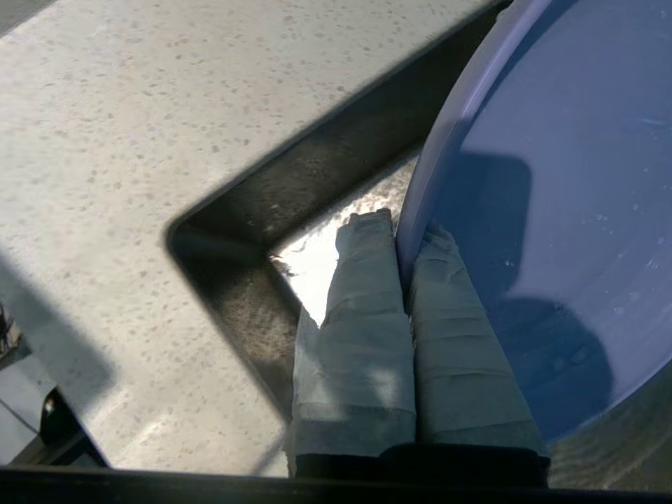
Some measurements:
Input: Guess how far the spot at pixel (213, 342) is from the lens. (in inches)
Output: 10.9 inches.
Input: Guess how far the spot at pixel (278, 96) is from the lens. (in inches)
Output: 11.1 inches.
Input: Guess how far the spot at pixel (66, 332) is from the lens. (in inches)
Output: 10.8 inches.
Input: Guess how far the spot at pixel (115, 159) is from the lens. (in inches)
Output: 11.1 inches.
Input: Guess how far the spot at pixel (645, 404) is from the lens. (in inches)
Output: 19.5 inches.
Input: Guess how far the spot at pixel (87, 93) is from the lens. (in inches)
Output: 11.2 inches.
